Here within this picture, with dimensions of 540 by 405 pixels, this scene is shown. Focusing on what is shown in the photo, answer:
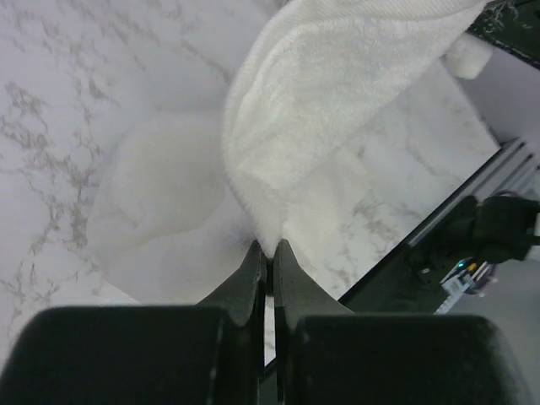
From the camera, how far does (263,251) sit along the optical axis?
0.122 meters

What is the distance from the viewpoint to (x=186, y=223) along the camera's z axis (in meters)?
0.403

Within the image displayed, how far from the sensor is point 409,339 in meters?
0.032

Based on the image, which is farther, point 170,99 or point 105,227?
point 170,99

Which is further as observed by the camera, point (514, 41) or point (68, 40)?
point (68, 40)

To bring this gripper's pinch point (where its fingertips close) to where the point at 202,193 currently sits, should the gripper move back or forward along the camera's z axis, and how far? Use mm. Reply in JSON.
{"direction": "forward", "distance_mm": 268}

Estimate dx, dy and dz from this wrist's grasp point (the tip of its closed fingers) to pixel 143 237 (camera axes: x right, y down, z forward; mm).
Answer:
(-154, 21, 242)

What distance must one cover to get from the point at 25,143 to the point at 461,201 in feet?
2.199

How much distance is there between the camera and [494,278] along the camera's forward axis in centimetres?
58.2

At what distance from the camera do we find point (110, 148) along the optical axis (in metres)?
0.429

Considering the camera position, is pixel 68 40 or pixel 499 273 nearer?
pixel 68 40

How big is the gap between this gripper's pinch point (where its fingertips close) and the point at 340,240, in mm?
375

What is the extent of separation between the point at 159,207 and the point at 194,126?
0.123 m

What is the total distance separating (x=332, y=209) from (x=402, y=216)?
5.17 inches

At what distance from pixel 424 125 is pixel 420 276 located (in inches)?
10.88

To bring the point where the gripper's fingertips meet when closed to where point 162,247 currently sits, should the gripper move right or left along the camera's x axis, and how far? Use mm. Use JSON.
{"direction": "left", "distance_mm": 130}

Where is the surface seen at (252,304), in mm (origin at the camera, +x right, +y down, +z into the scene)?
(-5, 24, 78)

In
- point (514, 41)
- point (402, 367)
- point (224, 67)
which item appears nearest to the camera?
point (402, 367)

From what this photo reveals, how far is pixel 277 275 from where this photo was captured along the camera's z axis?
0.328ft

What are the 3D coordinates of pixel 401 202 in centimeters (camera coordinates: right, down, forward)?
(21.3, -0.2, 55.7)

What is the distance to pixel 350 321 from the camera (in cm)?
3.3

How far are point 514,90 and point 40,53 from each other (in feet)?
2.639

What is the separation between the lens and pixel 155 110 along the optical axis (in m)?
0.457

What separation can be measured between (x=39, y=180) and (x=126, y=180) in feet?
0.341

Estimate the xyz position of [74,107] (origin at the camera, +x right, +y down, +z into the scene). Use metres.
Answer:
(-0.259, -0.125, 0.424)

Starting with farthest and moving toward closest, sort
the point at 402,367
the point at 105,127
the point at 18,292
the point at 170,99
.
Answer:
the point at 170,99, the point at 105,127, the point at 18,292, the point at 402,367

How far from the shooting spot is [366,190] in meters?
0.540
